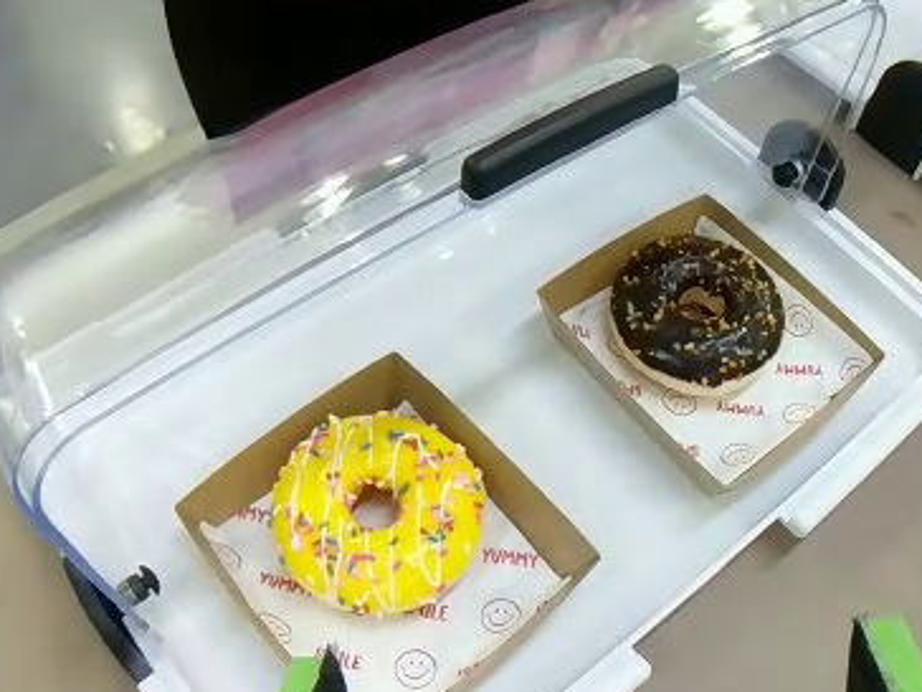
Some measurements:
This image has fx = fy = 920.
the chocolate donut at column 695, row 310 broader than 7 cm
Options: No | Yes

Yes

